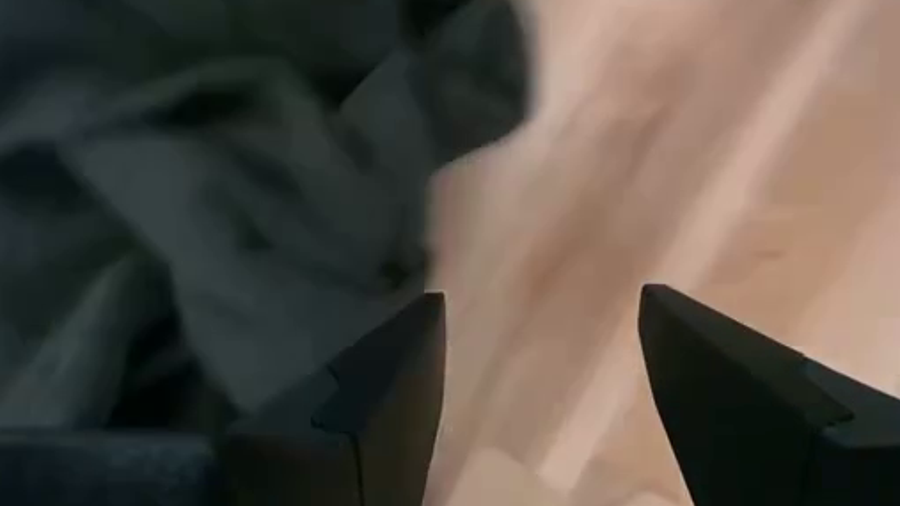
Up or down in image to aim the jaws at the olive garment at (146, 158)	Up.
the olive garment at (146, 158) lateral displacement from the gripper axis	Left: 11.5 centimetres.
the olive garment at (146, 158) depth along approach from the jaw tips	7.5 centimetres.
